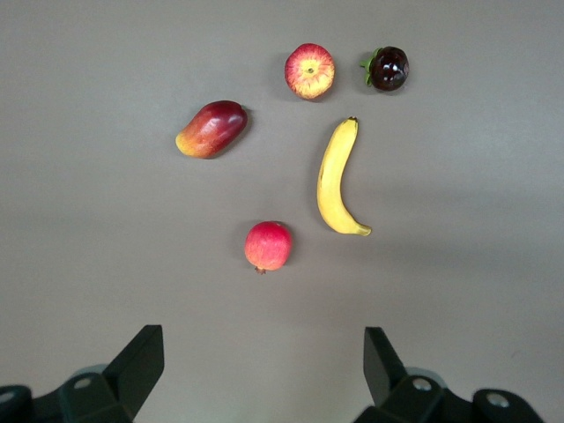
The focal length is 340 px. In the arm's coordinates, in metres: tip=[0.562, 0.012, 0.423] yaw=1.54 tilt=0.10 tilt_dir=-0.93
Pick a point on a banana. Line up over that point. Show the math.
Banana: at (336, 215)
Spot straight below the gripper: (298, 213)
Gap right in the picture ≈ 0.062 m
Gap up in the picture ≈ 0.002 m
Picture right, in the arm's axes = (cos(yaw), sin(yaw)) = (cos(1.54), sin(1.54)) = (0.031, 1.000)
Picture up, in the arm's axes = (-sin(yaw), cos(yaw)) = (-1.000, 0.031)
Move = gap right · picture right + gap up · picture up = 0.062 · (0.031, 1.000) + 0.002 · (-1.000, 0.031) = (0.000, 0.062) m
New position = tip + move = (0.562, 0.012) + (0.000, 0.062) = (0.562, 0.074) m
Distance to move = √(0.000² + 0.062²) = 0.062 m
Lined up before moving (within 0.02 m)? 0.062 ≥ 0.02, so no
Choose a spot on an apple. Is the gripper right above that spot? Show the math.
Apple: at (310, 66)
Spot straight below the gripper: (298, 213)
Gap right in the picture ≈ 0.024 m
Gap up in the picture ≈ 0.221 m
Picture right, in the arm's axes = (cos(yaw), sin(yaw)) = (cos(1.54), sin(1.54)) = (0.031, 1.000)
Picture up, in the arm's axes = (-sin(yaw), cos(yaw)) = (-1.000, 0.031)
Move = gap right · picture right + gap up · picture up = 0.024 · (0.031, 1.000) + 0.221 · (-1.000, 0.031) = (-0.220, 0.031) m
New position = tip + move = (0.562, 0.012) + (-0.220, 0.031) = (0.342, 0.043) m
Distance to move = √((-0.220)² + 0.031²) = 0.222 m
Lined up (within 0.02 m)? 0.222 ≥ 0.02, so no
